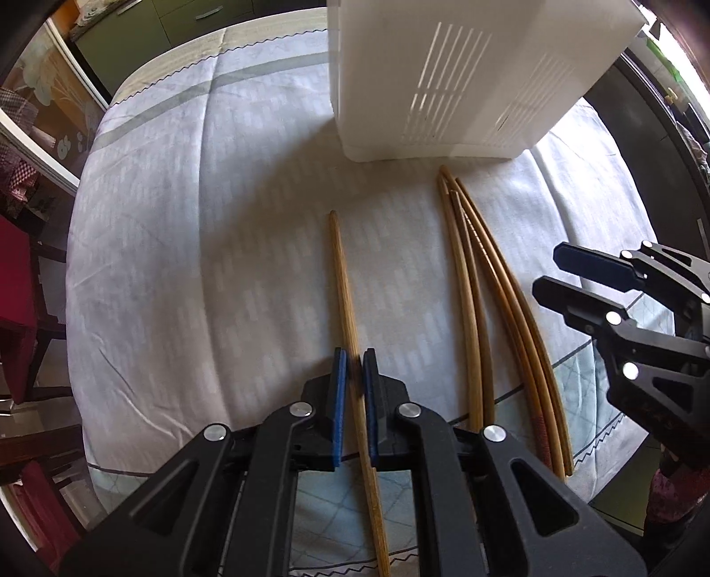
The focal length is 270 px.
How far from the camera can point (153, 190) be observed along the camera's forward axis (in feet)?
0.457

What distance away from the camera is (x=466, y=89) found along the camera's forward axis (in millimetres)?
90

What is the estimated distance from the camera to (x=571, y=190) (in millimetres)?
158

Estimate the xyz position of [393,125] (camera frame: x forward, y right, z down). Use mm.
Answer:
(115, 20, -81)

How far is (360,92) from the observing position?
0.299ft

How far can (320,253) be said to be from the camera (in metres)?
0.137

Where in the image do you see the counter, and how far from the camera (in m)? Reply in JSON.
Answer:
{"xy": [199, 221], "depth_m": 0.137}

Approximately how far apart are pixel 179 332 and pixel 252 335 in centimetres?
4.4

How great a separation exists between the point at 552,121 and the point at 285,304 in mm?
190

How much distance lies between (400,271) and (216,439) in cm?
11.1

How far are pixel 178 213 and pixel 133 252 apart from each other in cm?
4.1

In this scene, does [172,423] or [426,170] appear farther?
[426,170]

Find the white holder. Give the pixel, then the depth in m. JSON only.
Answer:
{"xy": [425, 80], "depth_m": 0.085}

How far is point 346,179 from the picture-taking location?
14.5cm

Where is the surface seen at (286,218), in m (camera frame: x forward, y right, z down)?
(0.139, -0.035, -0.039)

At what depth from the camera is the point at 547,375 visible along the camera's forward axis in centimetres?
12.6

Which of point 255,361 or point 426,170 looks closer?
point 255,361

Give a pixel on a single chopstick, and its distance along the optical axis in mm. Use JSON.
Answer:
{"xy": [344, 284], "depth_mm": 133}

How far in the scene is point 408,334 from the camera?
0.133m

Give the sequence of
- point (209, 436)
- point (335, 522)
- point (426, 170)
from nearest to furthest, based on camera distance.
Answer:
point (209, 436) → point (335, 522) → point (426, 170)
